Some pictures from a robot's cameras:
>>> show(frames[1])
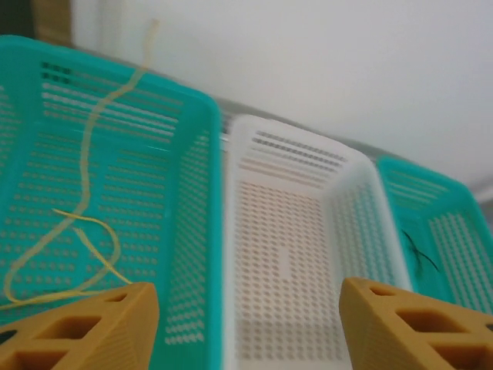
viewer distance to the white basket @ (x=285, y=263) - 45.1 cm.
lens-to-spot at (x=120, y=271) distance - 34.9 cm.
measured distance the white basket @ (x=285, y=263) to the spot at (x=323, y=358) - 13.5 cm.
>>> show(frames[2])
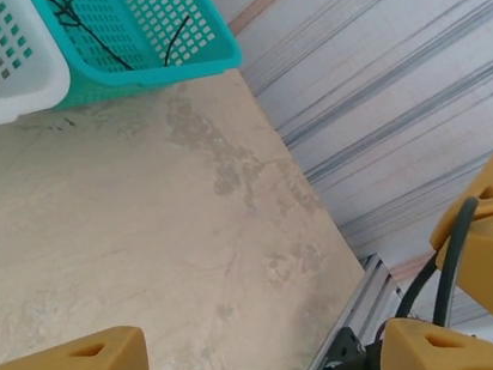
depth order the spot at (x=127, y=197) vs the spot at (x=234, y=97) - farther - The spot at (x=234, y=97).
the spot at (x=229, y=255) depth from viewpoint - 55.3 cm.
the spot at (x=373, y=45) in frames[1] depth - 44.8 cm.
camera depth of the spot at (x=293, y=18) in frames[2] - 77.3 cm.
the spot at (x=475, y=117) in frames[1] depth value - 57.6 cm.
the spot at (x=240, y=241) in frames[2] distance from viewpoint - 58.1 cm.
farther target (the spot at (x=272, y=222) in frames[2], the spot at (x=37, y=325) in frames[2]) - The spot at (x=272, y=222) in frames[2].
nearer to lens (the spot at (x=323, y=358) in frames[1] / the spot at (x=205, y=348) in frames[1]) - The spot at (x=205, y=348) in frames[1].
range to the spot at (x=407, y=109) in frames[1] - 56.1 cm.
